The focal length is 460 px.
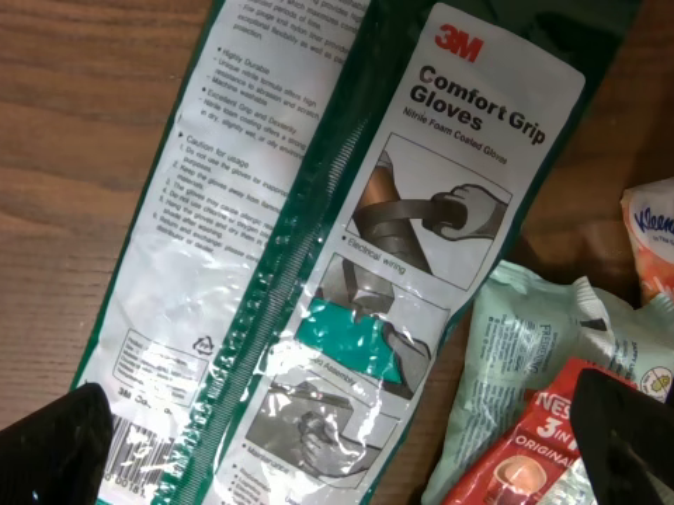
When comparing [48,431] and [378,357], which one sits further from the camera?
[378,357]

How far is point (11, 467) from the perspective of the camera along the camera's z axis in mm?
66

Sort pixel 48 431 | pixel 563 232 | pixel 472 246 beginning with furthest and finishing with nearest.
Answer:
1. pixel 563 232
2. pixel 472 246
3. pixel 48 431

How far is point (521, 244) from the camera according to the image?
18.7 centimetres

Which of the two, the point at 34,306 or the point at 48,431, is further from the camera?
the point at 34,306

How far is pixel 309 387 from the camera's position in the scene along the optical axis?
0.179 metres

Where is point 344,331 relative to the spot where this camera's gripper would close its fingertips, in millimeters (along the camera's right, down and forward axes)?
(4, -4, 78)

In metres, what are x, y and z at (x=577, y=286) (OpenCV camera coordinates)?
(0.092, 0.013, 0.174)

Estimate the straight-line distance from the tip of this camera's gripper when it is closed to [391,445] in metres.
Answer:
0.096

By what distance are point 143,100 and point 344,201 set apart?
8.8 centimetres

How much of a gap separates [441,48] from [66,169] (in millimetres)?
150

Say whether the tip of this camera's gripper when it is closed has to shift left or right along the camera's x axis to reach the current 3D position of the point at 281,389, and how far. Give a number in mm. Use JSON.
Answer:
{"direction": "left", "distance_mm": 21}

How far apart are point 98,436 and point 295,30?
0.138m

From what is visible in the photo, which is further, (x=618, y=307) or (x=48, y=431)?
(x=618, y=307)

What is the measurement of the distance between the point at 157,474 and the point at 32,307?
0.290 ft

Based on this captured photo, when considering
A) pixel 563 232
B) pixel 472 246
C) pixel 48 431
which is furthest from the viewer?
pixel 563 232

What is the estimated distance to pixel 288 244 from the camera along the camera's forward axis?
0.172 meters

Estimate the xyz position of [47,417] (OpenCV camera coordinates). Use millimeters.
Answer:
(-49, 28, 75)

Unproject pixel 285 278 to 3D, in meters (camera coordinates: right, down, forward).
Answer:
(-0.020, 0.010, 0.174)

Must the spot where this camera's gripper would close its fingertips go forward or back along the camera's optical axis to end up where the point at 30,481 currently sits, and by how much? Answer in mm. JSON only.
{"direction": "back", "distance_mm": 25}

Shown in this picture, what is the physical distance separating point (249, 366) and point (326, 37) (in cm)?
12.7

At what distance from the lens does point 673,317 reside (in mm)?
170

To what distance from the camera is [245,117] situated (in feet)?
0.542

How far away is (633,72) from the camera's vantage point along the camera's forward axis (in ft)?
0.570

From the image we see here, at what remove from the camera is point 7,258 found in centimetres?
18.6

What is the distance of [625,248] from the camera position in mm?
188

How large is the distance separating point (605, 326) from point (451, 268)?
0.202 ft
